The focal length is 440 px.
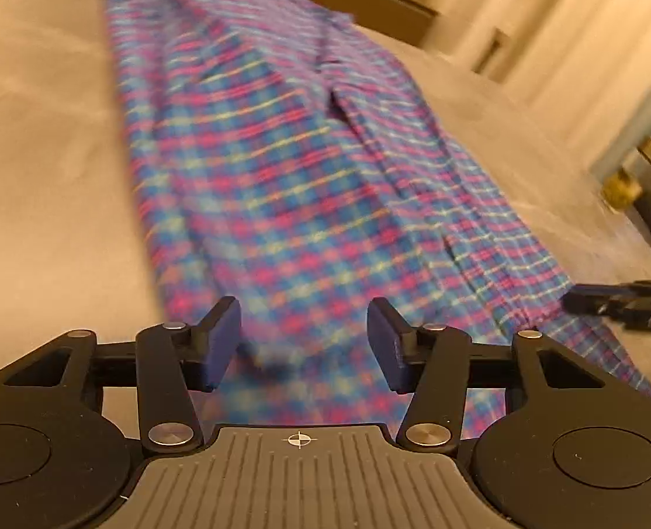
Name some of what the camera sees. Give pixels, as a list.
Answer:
- shirt [296, 168]

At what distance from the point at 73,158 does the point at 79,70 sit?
0.093 m

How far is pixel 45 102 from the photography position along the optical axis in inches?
8.61

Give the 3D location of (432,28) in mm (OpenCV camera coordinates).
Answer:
(518, -1093, 1831)

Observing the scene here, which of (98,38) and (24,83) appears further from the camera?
(98,38)

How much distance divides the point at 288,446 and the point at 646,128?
2050mm

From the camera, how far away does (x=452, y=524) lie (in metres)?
0.051

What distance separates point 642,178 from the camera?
24.34 inches

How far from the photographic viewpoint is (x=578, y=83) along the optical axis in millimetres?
1633

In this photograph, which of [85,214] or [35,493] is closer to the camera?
[35,493]

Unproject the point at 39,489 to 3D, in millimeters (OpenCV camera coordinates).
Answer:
(-41, 34, 48)

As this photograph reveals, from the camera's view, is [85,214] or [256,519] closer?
[256,519]

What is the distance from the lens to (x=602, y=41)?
1490 mm

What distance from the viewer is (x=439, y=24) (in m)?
1.799

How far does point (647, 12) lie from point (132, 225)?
6.923 ft

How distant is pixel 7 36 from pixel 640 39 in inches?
82.60

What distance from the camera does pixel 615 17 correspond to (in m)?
1.406

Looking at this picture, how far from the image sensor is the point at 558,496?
0.169ft
